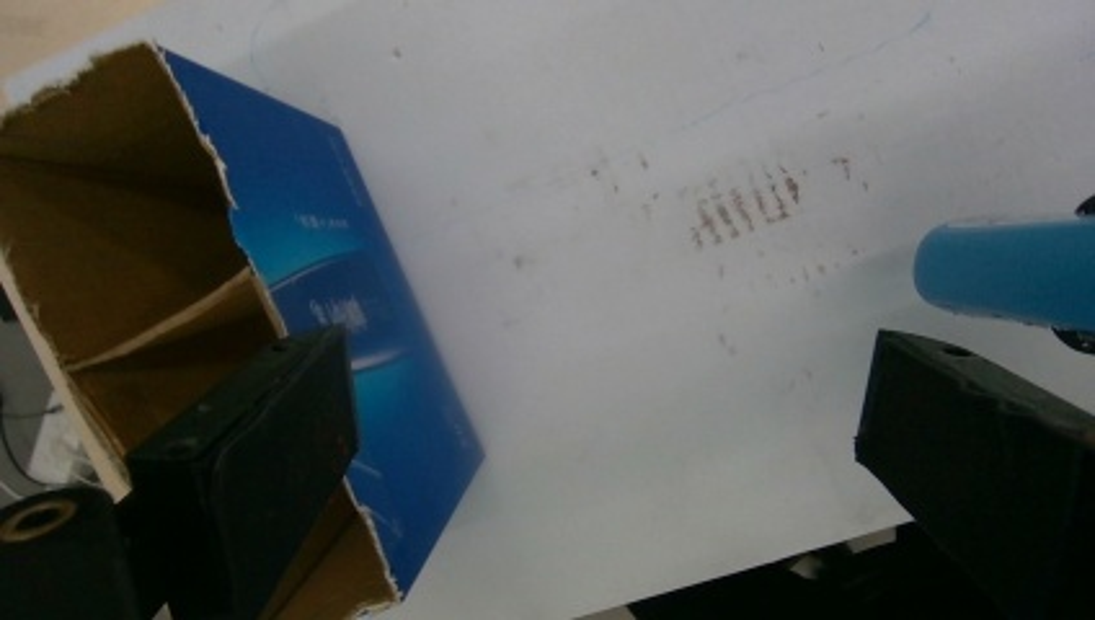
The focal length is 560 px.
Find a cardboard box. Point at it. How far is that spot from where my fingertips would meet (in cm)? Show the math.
Where the fingertips would meet: pixel (599, 343), depth: about 11.2 cm
Cardboard box: pixel (194, 244), depth: about 33.9 cm
Ahead = object depth - fingertip depth = 33.9 - 11.2 = 22.7 cm
Right of the fingertips: about -22.5 cm
Down from the fingertips: about -4.7 cm
Total distance = sqrt(ahead^2 + right^2 + down^2) = sqrt(22.7^2 + (-22.5)^2 + (-4.7)^2) = 32.3 cm
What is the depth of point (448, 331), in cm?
38.6
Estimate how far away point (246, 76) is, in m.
0.374
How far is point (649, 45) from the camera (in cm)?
34.8
